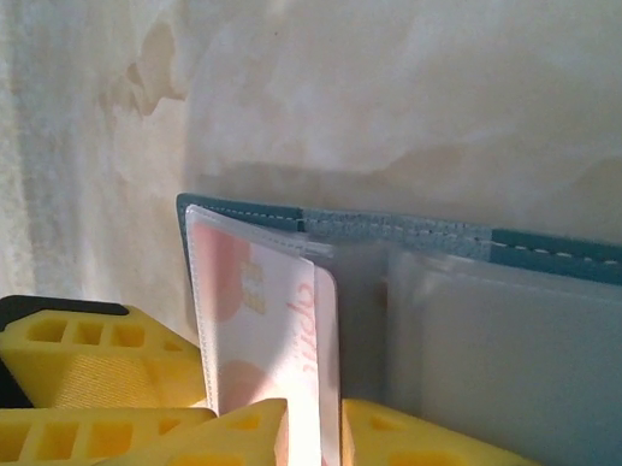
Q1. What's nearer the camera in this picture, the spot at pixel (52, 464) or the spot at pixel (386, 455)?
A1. The spot at pixel (386, 455).

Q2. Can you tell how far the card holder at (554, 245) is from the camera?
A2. 7.0 cm.

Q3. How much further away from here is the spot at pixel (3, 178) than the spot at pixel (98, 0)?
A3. 22.5 cm.

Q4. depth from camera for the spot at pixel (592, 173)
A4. 6.5 cm.

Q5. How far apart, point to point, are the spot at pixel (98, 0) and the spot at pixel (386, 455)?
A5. 20.1 cm.

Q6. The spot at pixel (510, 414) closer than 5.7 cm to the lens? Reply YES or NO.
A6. NO.

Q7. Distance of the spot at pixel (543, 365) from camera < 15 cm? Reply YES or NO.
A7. YES.

